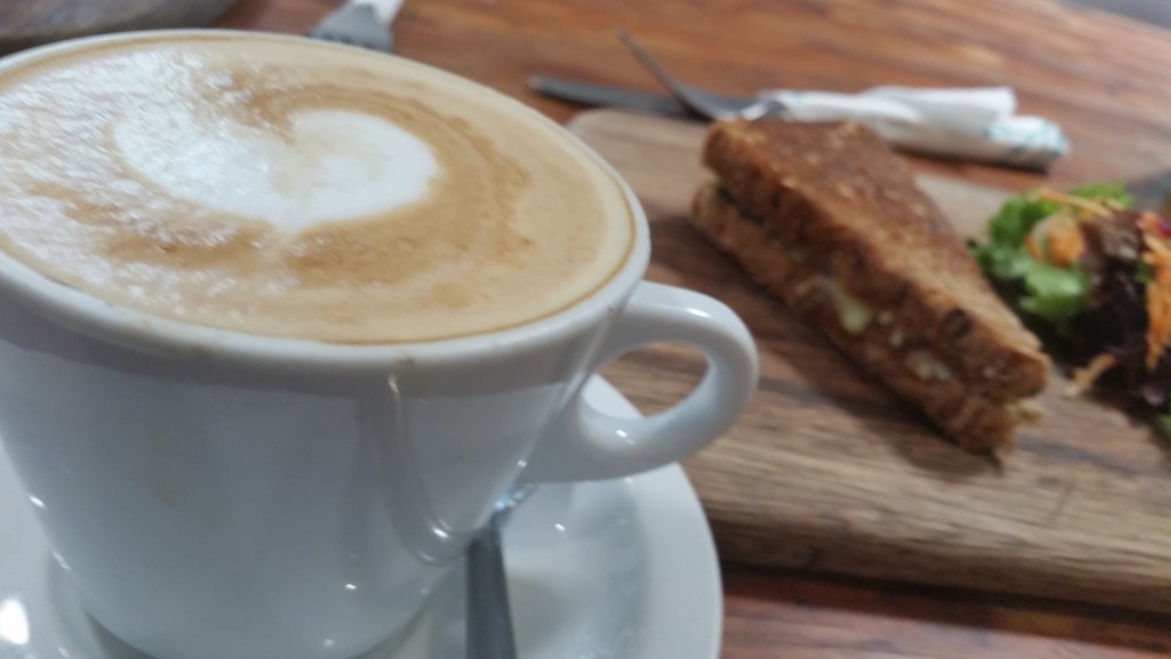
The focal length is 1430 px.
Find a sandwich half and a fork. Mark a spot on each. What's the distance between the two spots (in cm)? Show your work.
Sandwich half: pixel (871, 270), depth ≈ 39.1 cm
Fork: pixel (699, 95), depth ≈ 47.4 cm
Difference across the image ≈ 7.4 cm
Depth difference = 47.4 − 39.1 = 8.3 cm
Straight-line distance = √(difference across the image² + depth difference²) = √(7.4² + 8.3²) = 11.1 cm
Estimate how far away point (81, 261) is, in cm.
22.5
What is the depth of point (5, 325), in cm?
22.4
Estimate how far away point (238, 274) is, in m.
0.229
